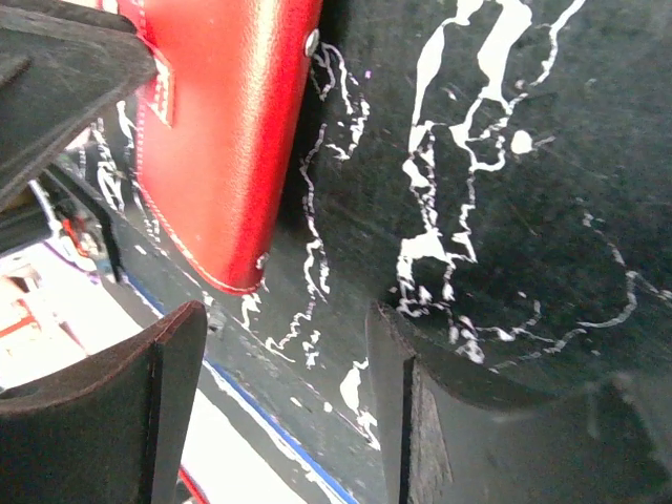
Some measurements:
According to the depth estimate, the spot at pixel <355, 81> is 11.9 cm from the camera.
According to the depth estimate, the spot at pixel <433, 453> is 7.9 cm from the camera.
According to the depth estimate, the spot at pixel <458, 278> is 12.5 cm from the camera.
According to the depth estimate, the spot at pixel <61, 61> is 12.4 cm from the camera.
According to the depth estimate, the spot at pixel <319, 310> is 17.8 cm from the camera.
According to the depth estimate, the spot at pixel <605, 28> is 8.0 cm from the camera.
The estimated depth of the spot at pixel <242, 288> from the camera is 15.8 cm.
